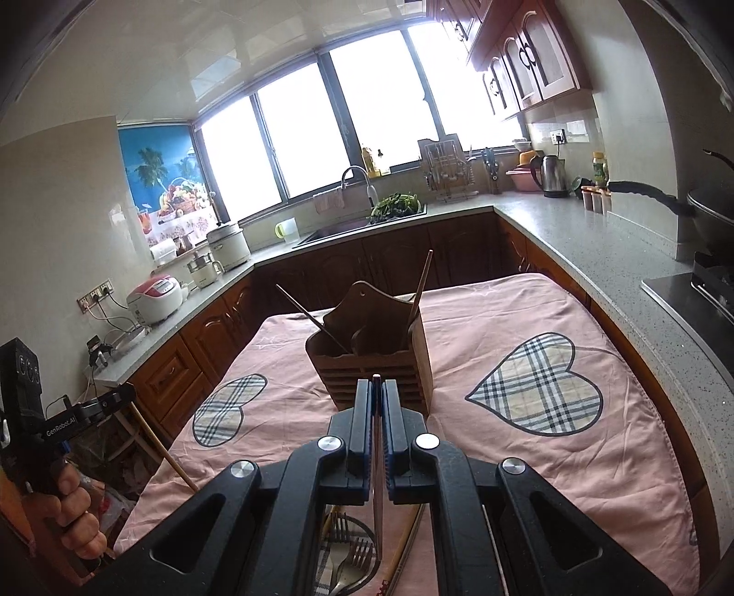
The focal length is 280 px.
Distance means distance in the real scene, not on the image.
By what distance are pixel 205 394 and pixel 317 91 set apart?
86.86 inches

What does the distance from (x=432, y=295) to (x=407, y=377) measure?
0.371 m

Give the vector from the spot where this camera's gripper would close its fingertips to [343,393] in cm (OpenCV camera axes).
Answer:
(-4.3, 7.7, 26.8)

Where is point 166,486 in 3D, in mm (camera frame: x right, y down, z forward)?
(-368, 307, 330)

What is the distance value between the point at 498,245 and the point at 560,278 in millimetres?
757

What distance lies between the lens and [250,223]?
2115mm

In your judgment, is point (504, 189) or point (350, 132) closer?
point (504, 189)

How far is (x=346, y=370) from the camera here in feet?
1.208

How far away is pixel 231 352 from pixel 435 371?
1.259m

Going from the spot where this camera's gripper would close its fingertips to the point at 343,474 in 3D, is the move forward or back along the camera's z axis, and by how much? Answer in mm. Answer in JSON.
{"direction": "back", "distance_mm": 58}

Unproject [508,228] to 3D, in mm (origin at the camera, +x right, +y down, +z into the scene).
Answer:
(574, -365, 1064)

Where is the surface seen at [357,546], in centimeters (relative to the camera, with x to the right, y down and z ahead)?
(-1.7, 24.8, 22.6)

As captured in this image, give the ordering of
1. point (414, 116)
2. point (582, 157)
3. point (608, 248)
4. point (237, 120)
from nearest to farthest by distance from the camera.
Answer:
1. point (608, 248)
2. point (582, 157)
3. point (414, 116)
4. point (237, 120)

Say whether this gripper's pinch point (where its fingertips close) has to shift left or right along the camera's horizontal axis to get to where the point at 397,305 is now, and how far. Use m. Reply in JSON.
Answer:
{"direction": "right", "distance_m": 0.031}

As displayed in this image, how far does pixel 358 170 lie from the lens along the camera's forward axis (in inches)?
69.13

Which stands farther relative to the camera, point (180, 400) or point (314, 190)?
point (314, 190)

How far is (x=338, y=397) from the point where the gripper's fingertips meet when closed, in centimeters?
29.2

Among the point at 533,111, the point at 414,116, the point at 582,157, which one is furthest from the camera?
the point at 414,116

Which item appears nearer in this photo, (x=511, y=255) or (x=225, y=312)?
(x=511, y=255)

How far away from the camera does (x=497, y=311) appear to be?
53.9 centimetres

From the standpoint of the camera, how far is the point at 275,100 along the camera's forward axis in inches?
67.79

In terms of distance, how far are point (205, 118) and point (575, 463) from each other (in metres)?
3.042

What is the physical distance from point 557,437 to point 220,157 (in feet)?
9.356

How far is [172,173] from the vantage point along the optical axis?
65.28 inches

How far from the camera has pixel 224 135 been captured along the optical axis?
6.228ft

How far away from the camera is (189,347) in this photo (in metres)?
1.101

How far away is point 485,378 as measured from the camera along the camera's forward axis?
0.397 m
